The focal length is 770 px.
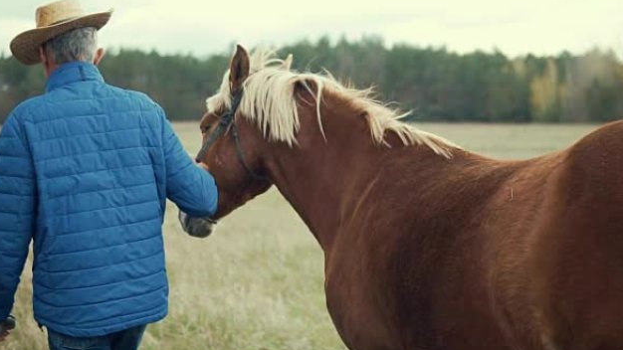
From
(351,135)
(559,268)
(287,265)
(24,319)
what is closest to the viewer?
(559,268)

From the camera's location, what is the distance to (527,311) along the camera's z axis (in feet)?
9.08

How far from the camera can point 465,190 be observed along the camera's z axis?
334cm

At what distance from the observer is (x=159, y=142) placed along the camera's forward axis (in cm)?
332

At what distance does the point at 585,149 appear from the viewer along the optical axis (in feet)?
9.20

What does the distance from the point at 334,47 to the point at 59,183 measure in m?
25.5

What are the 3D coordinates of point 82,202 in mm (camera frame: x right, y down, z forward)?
(-942, 112, 3156)

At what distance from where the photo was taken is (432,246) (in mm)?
3301

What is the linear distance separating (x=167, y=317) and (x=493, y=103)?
26.0 metres

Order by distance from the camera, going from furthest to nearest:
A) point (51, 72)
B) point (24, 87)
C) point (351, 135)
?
point (24, 87) → point (351, 135) → point (51, 72)

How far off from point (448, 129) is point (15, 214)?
32.6m

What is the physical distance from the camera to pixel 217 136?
15.0ft

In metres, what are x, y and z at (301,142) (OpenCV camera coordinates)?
(-0.06, -0.19, 4.41)

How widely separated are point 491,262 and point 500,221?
0.17 metres

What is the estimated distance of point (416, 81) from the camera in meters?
29.9

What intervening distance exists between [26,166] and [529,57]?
3063 centimetres

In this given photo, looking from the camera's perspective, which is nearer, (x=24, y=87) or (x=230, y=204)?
(x=230, y=204)

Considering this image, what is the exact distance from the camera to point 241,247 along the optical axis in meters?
11.3

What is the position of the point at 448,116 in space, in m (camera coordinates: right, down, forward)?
(5.56, -2.37, 31.23)

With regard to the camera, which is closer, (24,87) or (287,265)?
(287,265)

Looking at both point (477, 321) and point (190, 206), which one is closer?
point (477, 321)

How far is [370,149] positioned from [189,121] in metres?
14.5

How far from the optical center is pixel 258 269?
32.2 ft
